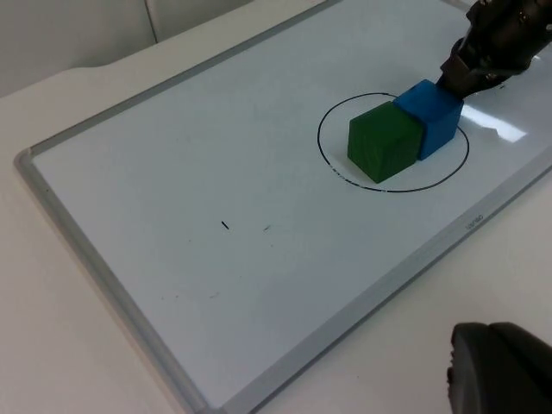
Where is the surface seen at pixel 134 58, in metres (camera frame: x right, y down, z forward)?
(-0.193, -0.212, 0.712)

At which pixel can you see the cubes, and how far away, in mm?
[384,141], 490 mm

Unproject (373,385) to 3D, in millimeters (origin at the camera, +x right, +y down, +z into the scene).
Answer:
(69, 126, 395)

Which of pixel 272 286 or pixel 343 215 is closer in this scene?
pixel 272 286

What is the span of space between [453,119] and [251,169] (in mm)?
207

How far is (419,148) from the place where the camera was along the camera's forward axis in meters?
0.528

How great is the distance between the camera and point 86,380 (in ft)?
1.353

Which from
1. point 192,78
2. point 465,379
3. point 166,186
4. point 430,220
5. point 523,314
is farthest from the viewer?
point 192,78

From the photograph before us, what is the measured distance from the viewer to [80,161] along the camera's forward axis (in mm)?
577

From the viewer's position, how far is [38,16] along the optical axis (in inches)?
25.76

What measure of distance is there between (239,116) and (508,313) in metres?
0.351

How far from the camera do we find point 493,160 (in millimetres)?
535

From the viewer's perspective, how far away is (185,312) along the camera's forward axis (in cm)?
44.4

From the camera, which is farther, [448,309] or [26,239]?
[26,239]

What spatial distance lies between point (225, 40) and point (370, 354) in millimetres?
491

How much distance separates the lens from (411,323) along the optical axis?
0.426 m

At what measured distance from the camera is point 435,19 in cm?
71.3

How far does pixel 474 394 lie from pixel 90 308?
408 millimetres
